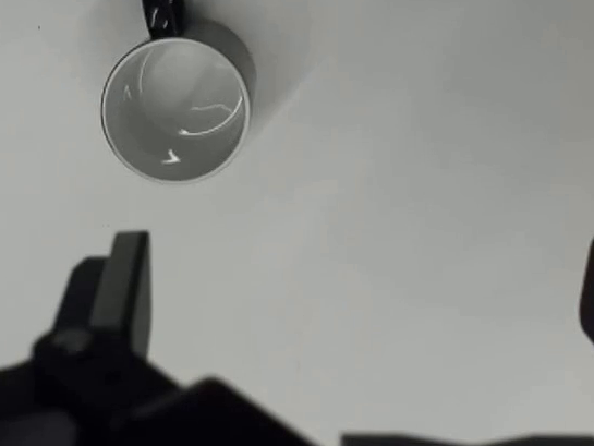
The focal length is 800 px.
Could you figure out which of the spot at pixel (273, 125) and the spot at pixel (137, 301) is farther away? The spot at pixel (273, 125)
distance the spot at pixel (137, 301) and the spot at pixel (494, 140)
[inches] 17.1 inches
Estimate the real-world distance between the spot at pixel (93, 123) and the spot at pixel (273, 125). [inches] 4.8 inches
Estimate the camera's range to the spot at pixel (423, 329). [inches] 22.8 inches
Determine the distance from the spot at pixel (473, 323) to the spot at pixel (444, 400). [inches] 2.5 inches
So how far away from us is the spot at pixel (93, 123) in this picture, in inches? 20.8 inches
